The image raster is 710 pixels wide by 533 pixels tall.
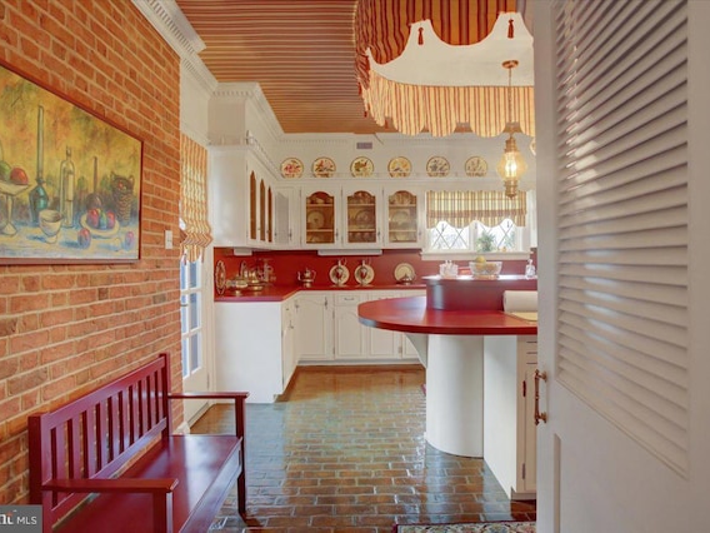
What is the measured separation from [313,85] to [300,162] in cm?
177

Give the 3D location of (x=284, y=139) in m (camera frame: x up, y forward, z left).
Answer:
(1.58, 5.64, 0.88)

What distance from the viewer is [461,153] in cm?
571

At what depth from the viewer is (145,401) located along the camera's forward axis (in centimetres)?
221

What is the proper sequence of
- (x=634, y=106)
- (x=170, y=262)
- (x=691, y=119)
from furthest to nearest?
(x=170, y=262) → (x=634, y=106) → (x=691, y=119)

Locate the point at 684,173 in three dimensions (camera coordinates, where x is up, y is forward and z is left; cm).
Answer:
(12, 59, -43)

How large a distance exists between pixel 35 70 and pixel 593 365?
6.35ft

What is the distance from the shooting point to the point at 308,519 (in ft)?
7.33

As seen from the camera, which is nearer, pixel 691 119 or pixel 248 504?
pixel 691 119

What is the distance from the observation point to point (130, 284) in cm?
231

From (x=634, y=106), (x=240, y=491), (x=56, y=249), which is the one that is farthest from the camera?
(x=240, y=491)

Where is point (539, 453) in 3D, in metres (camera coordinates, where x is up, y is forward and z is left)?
(-0.50, 1.21, -0.50)

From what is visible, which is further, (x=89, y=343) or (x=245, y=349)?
(x=245, y=349)

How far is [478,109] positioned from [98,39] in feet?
9.11

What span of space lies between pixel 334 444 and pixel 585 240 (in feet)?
8.64

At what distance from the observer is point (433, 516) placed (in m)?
2.26

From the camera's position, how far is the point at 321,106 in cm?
456

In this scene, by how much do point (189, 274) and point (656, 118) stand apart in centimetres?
345

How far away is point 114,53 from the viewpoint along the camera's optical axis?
2126mm

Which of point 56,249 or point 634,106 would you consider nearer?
point 634,106

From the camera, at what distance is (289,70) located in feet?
12.0

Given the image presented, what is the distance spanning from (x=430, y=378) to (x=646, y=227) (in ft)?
8.36

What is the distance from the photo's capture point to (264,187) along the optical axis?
4.76 meters
